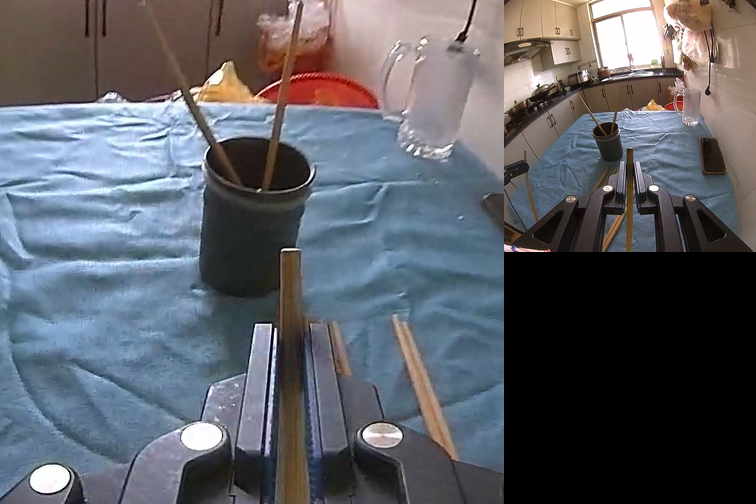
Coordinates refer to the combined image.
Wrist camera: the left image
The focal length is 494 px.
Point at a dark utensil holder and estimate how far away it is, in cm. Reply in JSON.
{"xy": [255, 223], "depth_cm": 34.0}
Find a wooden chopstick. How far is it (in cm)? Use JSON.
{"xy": [290, 302], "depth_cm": 13.4}
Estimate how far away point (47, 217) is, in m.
0.416
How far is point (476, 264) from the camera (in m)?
0.464
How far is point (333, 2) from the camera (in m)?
1.395
